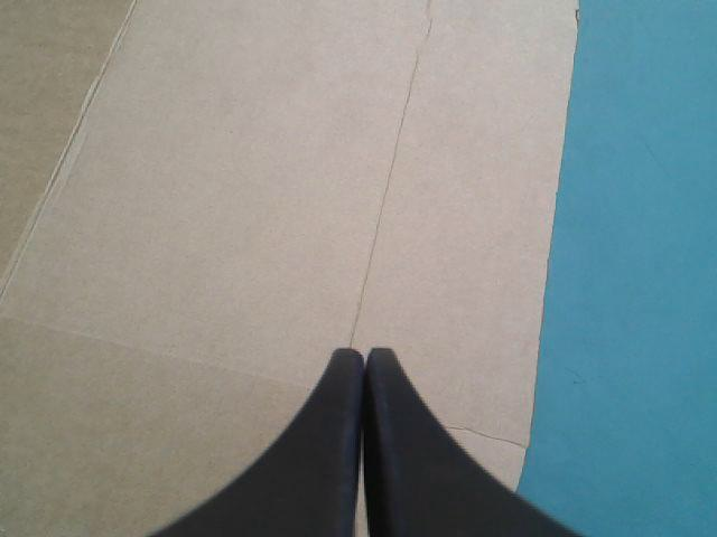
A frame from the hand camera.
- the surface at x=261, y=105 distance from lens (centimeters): 34
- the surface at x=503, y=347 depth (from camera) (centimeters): 30
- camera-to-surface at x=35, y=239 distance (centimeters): 31
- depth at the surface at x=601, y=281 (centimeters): 31
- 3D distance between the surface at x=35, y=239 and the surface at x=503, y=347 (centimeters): 26
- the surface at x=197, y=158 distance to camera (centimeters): 33
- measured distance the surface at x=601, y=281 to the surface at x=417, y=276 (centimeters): 10
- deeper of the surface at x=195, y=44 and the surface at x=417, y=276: surface at x=195, y=44
